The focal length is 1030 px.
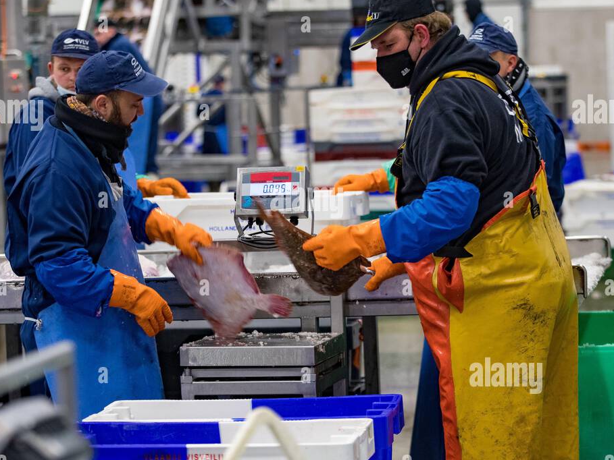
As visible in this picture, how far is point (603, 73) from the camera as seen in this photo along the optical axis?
20555mm

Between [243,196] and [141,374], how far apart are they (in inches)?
29.4

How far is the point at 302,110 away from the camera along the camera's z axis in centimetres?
2032

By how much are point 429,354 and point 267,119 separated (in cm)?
1667

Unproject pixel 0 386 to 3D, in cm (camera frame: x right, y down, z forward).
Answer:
(-46, 24, 155)

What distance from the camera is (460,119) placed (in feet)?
9.38

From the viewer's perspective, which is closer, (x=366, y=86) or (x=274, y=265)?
(x=274, y=265)

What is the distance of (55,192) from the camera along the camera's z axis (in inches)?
127

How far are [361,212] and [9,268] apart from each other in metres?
1.51

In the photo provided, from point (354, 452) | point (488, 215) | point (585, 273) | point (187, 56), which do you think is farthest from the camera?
point (187, 56)

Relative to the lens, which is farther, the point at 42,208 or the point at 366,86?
the point at 366,86

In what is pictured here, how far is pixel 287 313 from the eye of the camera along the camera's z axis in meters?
3.70

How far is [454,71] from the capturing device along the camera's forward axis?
300 cm

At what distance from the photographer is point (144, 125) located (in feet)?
20.8

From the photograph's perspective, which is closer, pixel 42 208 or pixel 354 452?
pixel 354 452

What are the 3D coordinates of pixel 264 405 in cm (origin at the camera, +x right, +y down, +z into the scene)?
(-12, 49, 288)

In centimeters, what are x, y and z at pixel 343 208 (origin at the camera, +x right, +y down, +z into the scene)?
(15, -9, 421)

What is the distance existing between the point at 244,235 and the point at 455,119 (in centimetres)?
126

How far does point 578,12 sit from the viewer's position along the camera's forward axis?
1979 cm

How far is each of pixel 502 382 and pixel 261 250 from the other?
1233mm

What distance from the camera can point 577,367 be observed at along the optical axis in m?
3.44

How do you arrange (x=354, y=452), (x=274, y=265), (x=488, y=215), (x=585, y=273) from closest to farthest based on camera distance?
(x=354, y=452) → (x=488, y=215) → (x=585, y=273) → (x=274, y=265)

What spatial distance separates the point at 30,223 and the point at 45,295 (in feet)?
0.90
